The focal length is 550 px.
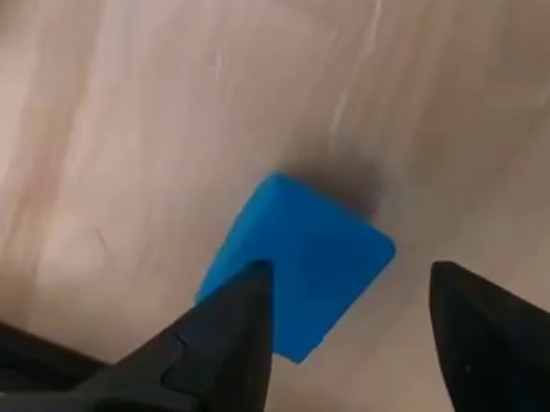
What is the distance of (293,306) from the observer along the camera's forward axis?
0.378 ft

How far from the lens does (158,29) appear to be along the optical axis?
0.111 meters

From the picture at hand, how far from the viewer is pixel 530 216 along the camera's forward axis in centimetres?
12.0

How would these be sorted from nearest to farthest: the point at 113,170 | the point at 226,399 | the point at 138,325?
the point at 226,399
the point at 113,170
the point at 138,325

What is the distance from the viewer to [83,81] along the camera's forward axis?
119 mm

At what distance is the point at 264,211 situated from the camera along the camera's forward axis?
10.8cm

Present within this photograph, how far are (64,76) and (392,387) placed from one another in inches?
4.59

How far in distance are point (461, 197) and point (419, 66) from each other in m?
0.032

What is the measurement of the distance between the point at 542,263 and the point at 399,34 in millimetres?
65

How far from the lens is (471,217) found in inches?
4.83

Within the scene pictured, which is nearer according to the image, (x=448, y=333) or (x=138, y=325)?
(x=448, y=333)

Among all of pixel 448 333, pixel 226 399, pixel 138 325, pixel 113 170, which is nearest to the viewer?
pixel 226 399

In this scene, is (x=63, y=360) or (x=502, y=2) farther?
(x=63, y=360)

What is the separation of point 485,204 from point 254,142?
5.4 centimetres

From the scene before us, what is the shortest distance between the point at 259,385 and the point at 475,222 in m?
0.065

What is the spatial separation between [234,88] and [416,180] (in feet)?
0.146

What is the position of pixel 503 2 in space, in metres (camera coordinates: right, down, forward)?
(0.043, -0.038, 0.099)

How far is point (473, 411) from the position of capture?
85mm

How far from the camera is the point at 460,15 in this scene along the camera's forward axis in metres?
0.102

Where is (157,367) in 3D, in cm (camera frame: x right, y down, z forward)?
(-1.4, 2.0, 6.7)

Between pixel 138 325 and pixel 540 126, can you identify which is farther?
pixel 138 325

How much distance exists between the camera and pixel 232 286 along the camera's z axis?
94 mm

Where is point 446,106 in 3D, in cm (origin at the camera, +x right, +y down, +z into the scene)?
(3.6, -2.1, 11.1)
